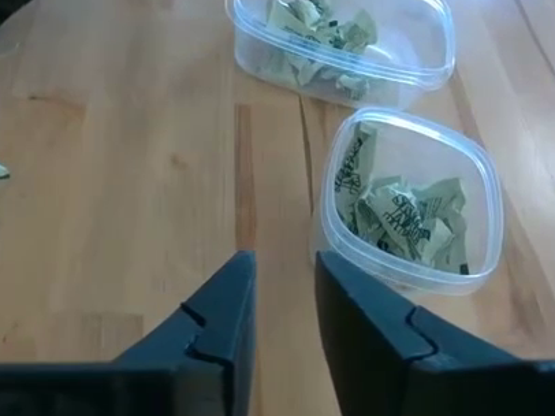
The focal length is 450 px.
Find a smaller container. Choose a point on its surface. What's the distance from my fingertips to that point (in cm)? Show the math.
Where the fingertips would meet: pixel (298, 275), depth ≈ 10.9 cm
Smaller container: pixel (424, 152), depth ≈ 22.9 cm
Forward = object depth − fingertip depth = 22.9 − 10.9 = 12.0 cm
Right of the fingertips ≈ 7.6 cm
Down from the fingertips ≈ -4.2 cm
Straight-line distance = √(forward² + right² + down²) = √(12.0² + 7.6² + (-4.2)²) = 14.8 cm
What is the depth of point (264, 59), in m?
0.278
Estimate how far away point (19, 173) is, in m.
0.232
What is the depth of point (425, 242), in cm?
20.1
